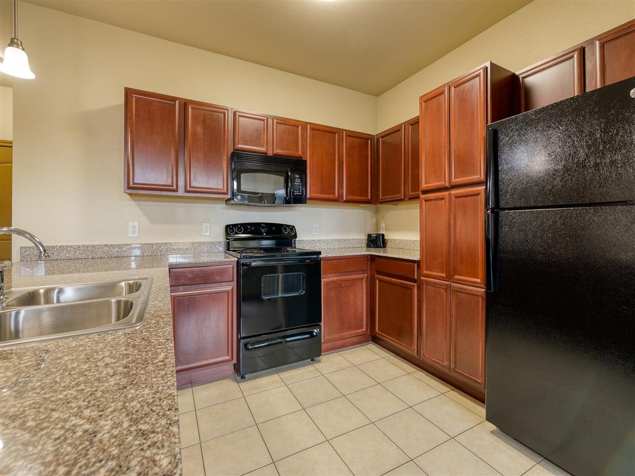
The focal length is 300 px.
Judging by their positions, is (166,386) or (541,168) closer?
(166,386)

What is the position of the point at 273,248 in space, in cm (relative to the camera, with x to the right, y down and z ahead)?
(-43, 10, 289)

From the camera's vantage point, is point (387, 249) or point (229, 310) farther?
point (387, 249)

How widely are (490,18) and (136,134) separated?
2.85 meters

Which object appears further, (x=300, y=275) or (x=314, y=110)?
(x=314, y=110)

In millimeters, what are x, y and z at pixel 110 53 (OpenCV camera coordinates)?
(-1683, -1501, 2438)

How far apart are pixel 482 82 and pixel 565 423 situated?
1.90m

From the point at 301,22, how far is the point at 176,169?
153cm

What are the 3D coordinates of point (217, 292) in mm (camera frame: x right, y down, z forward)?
(-758, 415, 2266)

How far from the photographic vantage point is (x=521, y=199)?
5.05 feet

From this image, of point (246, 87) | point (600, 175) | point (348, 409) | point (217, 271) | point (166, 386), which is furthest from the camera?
point (246, 87)

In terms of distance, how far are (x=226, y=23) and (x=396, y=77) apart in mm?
1782

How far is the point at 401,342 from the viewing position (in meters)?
2.56

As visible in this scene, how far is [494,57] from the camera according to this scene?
2.40 meters

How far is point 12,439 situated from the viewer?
14.5 inches

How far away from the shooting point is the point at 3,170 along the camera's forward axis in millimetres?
3330

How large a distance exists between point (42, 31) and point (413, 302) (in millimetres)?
3530

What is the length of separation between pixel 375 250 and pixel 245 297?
4.88ft

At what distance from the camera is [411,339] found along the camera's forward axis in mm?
2449

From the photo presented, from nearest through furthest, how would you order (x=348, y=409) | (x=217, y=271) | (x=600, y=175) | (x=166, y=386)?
(x=166, y=386)
(x=600, y=175)
(x=348, y=409)
(x=217, y=271)

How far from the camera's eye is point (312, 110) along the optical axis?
329 cm

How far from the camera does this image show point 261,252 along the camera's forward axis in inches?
99.6

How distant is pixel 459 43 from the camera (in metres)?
2.62
